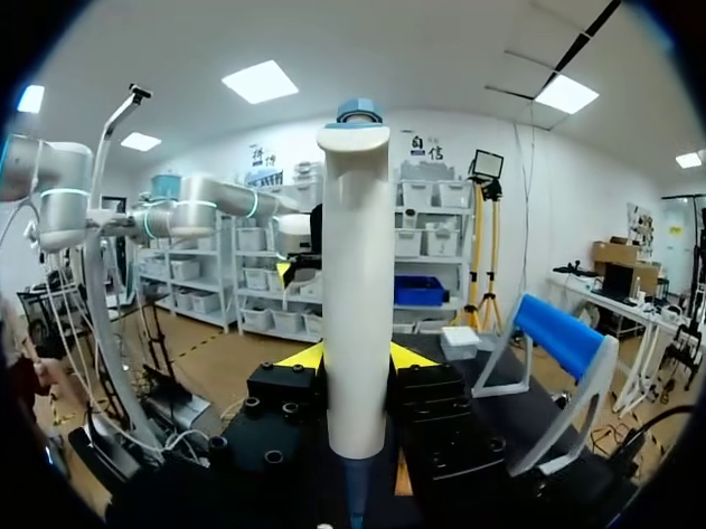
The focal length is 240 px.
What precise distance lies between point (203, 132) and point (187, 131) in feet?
0.838

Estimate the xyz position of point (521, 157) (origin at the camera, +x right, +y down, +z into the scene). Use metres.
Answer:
(1.990, -1.258, 2.046)

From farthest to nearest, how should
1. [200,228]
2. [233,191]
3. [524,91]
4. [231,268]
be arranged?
[231,268]
[524,91]
[233,191]
[200,228]

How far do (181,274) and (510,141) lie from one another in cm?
447.7

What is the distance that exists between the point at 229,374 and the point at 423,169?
274.2cm

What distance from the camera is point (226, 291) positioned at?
8.653ft

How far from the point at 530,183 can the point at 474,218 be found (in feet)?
4.182

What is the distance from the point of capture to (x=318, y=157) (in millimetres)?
2539

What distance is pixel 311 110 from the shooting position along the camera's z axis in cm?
235.4

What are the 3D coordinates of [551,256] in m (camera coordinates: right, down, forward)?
(2.391, -0.077, 2.114)

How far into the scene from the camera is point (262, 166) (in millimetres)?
2685

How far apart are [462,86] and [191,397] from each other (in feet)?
10.331

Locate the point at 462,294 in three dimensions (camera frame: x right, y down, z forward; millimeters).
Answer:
(1115, 313, 2215)

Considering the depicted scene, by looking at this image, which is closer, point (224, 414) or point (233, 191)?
point (233, 191)

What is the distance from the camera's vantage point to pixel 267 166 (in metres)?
2.671

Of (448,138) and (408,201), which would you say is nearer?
(408,201)

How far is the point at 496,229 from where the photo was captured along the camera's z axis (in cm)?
185.8

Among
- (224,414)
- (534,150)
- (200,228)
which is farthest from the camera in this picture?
(534,150)

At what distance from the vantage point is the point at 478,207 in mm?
1687

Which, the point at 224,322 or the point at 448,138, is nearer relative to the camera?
the point at 448,138

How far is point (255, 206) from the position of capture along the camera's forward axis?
72.7 cm

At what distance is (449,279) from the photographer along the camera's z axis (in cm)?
241.9

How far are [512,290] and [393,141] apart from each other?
2182 mm
